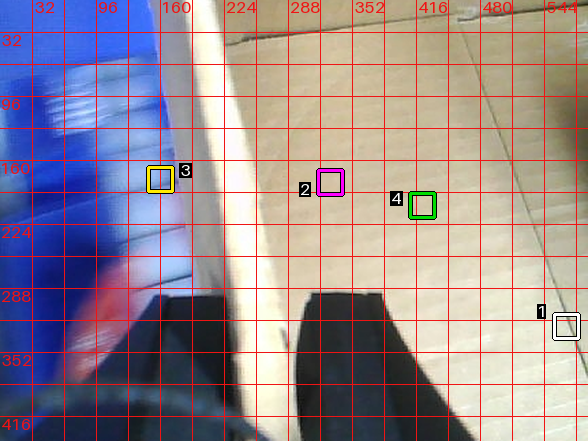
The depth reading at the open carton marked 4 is 12 inches.
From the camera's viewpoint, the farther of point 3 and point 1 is point 3.
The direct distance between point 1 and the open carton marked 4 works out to 3 inches.
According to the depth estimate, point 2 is 12 inches from the camera.
